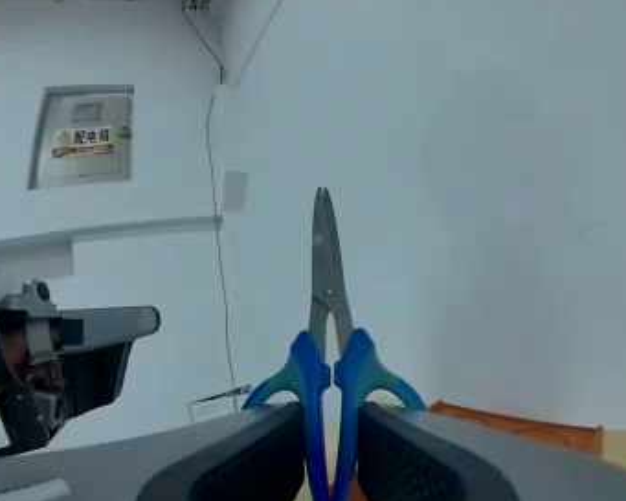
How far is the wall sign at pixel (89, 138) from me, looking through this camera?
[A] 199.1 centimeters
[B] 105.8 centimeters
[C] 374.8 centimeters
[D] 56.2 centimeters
B
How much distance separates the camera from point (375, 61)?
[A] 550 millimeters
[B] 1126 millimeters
A
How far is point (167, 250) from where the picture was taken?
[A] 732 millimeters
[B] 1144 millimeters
B
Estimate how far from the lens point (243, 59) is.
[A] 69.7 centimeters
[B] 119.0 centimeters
B
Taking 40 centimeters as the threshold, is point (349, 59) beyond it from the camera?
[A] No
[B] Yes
B
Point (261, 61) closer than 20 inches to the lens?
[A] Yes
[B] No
B
